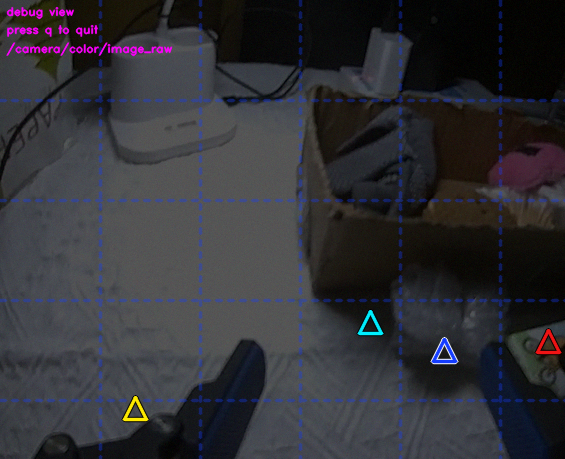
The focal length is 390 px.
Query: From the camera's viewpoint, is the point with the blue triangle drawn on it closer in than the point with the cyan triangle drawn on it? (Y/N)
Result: Y.
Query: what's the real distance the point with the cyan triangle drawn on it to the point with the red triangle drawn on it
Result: About 3.9 inches.
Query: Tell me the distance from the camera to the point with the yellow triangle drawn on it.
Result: About 6.2 inches.
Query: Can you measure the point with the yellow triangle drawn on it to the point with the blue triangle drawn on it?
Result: About 5.9 inches.
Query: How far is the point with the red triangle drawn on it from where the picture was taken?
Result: About 6.4 inches.
